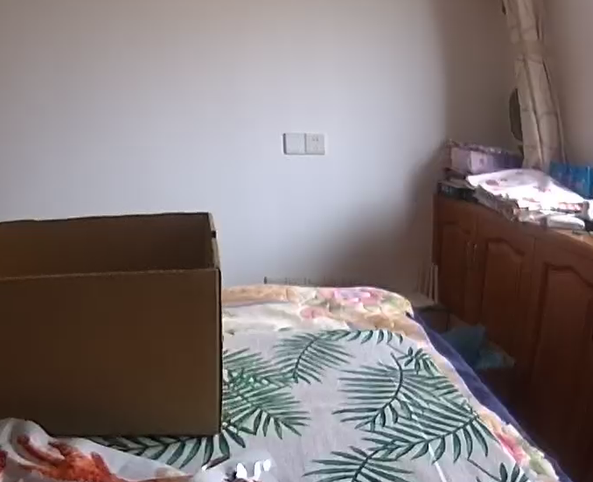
I need to know: is the point at (338, 279) nearer the camera than the point at (512, 443) is?
No.
The cardboard box at (30, 350) from the point at (273, 164), distance? Tell me briefly.
approx 1.92 meters
